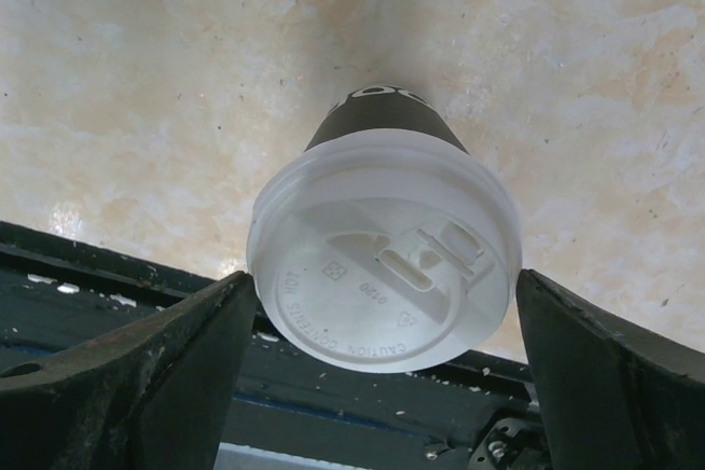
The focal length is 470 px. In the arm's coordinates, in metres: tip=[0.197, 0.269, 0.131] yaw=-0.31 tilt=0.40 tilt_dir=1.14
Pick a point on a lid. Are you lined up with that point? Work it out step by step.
Lid: at (386, 237)
Going straight down, the gripper lands at: (385, 278)
Error right in the image ~ 0.001 m
Error up in the image ~ 0.021 m
Image right, in the arm's axes = (cos(yaw), sin(yaw)) = (cos(-0.31), sin(-0.31)) = (0.952, -0.305)
Image up, in the arm's axes = (-sin(yaw), cos(yaw)) = (0.305, 0.952)
Move = error right * image right + error up * image up = 0.001 * (0.952, -0.305) + 0.021 * (0.305, 0.952) = (0.007, 0.020) m
Target = tip + move = (0.197, 0.269) + (0.007, 0.020) = (0.204, 0.289) m
Length of the move = sqrt(0.007**2 + 0.020**2) = 0.021 m
Lined up (within 0.02 m)? 0.021 >= 0.02, so no
